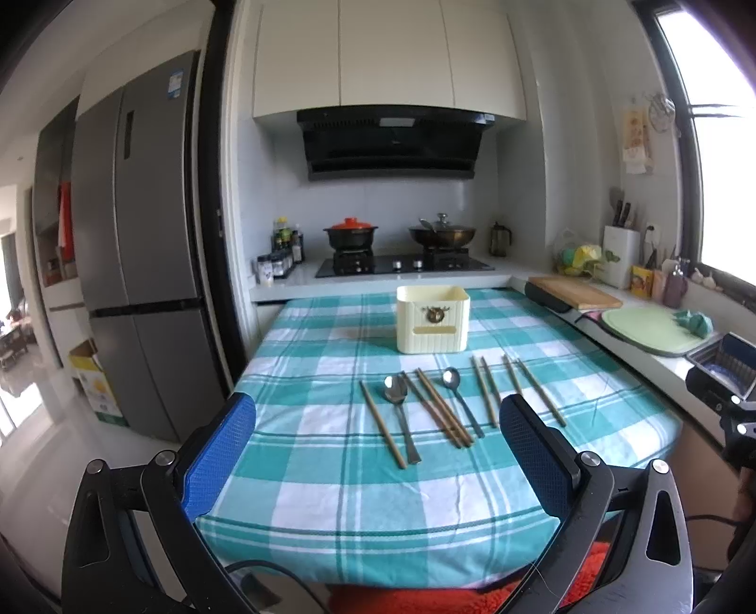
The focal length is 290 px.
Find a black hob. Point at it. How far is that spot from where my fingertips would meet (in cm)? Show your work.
Where the fingertips would meet: at (375, 388), depth ≈ 13.1 cm
Black hob: at (345, 263), depth ≈ 127.7 cm
Ahead = object depth − fingertip depth = 127.7 − 13.1 = 114.6 cm
Right of the fingertips ≈ -13.5 cm
Down from the fingertips ≈ -25.4 cm
Straight-line distance = √(ahead² + right² + down²) = √(114.6² + (-13.5)² + (-25.4)²) = 118.2 cm
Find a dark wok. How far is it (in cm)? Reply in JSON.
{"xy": [444, 235], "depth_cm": 120.4}
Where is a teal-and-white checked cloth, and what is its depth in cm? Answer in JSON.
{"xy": [316, 497], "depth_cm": 30.4}
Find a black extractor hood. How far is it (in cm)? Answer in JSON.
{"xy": [366, 139], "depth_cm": 122.9}
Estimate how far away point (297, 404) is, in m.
0.49
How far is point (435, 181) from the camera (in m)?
1.49
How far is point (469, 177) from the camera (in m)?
1.42
